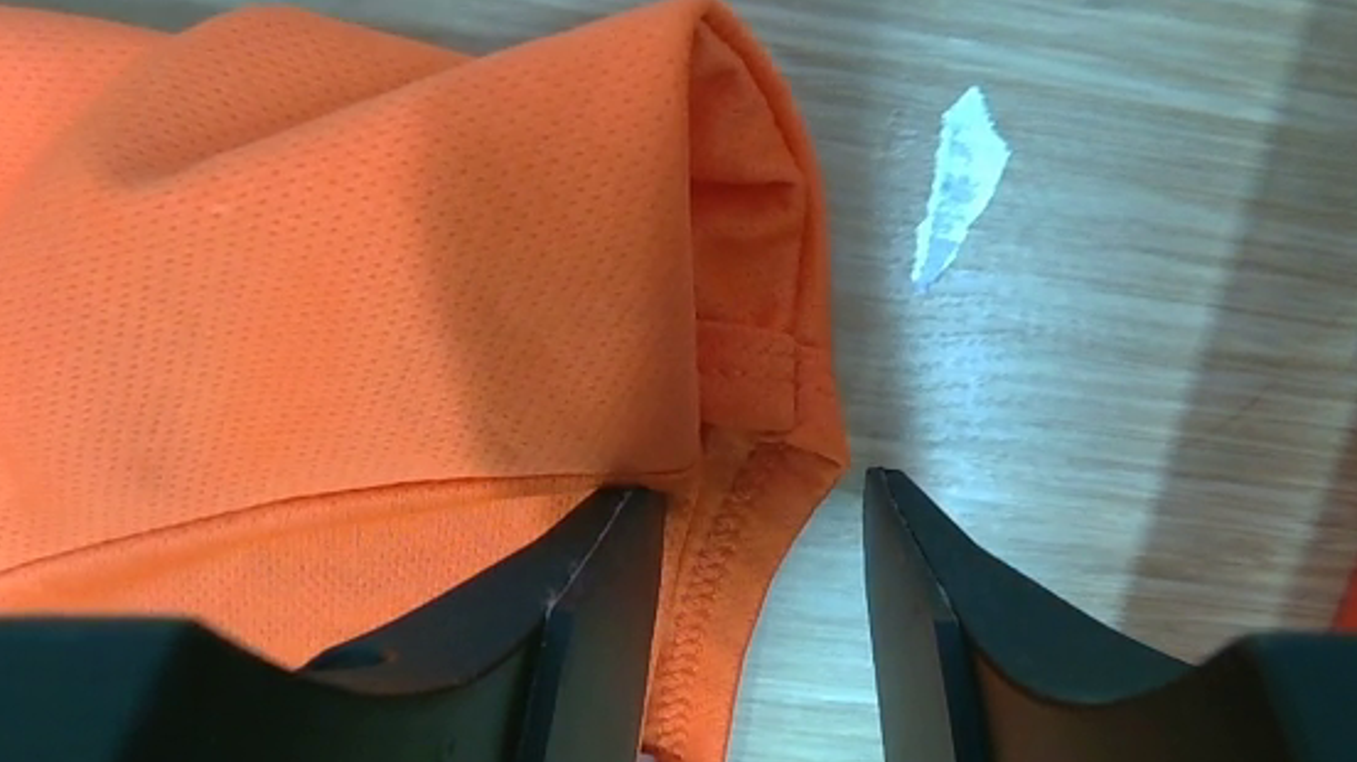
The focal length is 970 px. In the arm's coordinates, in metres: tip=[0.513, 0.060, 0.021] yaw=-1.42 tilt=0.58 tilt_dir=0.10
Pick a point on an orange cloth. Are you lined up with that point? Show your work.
Orange cloth: at (347, 296)
Where the gripper would land: (757, 486)
Error right in the picture ≈ -0.053 m
Error up in the picture ≈ 0.033 m
Picture right, in the arm's axes = (cos(yaw), sin(yaw)) = (cos(-1.42), sin(-1.42)) = (0.150, -0.989)
Picture up, in the arm's axes = (-sin(yaw), cos(yaw)) = (0.989, 0.150)
Move = error right × picture right + error up × picture up = -0.053 × (0.150, -0.989) + 0.033 × (0.989, 0.150) = (0.025, 0.057) m
New position = tip + move = (0.513, 0.060) + (0.025, 0.057) = (0.538, 0.117) m
Length of the move = √(0.025² + 0.057²) = 0.062 m
Lined up (within 0.02 m)? 0.062 ≥ 0.02, so no
